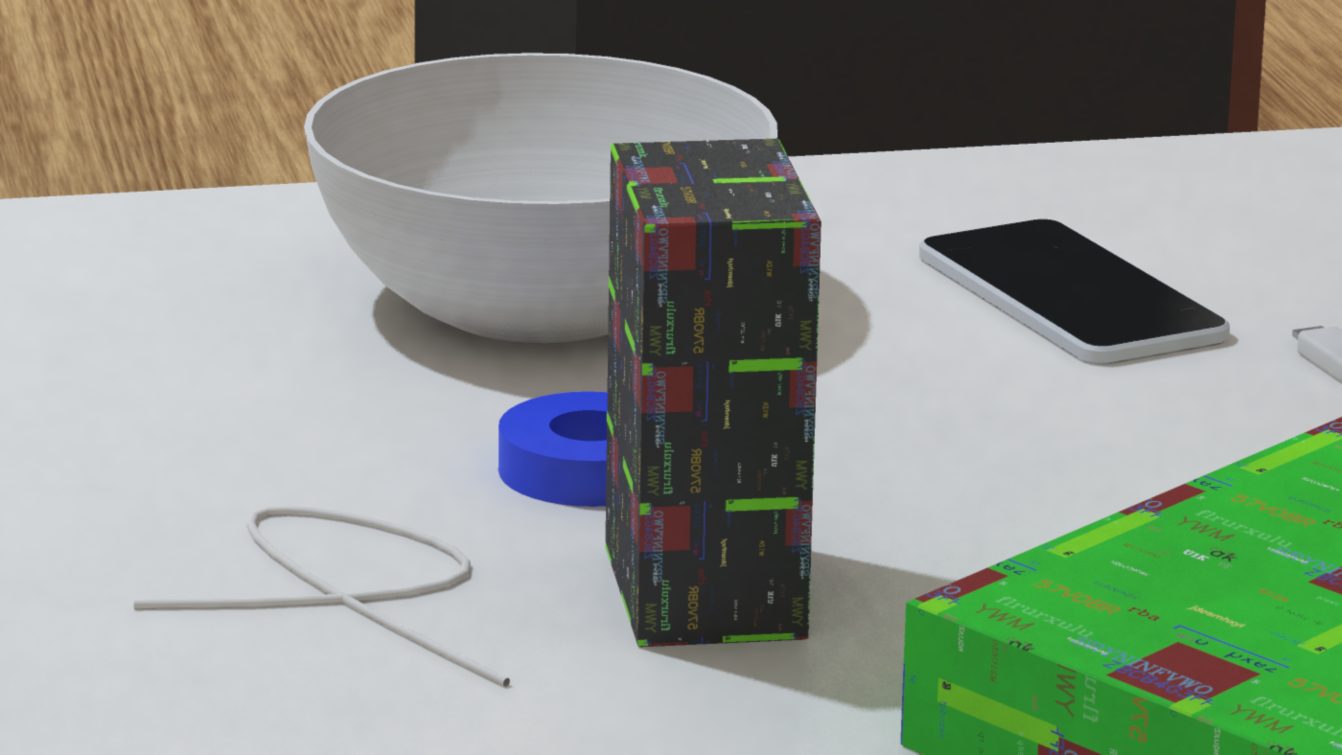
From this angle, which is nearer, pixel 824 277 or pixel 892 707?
pixel 892 707

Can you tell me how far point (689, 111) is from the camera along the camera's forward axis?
203.8 centimetres

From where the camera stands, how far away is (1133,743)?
60.26 inches

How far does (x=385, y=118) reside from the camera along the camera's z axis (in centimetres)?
203.2

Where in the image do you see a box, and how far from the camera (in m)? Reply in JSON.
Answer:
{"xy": [711, 390], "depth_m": 1.647}

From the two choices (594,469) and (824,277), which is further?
(824,277)

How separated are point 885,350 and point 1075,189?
22.9 centimetres

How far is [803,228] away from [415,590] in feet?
0.687

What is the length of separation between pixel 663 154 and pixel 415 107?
37.0cm

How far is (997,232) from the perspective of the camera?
2.070 metres

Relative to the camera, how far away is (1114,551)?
1.630m

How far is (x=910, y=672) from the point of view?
5.236 feet

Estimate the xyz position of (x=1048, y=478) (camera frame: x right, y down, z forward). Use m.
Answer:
(0.147, 0.039, 1.832)

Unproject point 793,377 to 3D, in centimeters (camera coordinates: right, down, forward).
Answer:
(4.3, 0.0, 164.9)

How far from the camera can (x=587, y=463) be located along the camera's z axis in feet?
5.877

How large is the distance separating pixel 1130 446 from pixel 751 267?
0.940ft

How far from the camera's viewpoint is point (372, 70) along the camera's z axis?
4.573 metres

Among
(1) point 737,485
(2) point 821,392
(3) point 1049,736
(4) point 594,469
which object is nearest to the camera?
(3) point 1049,736
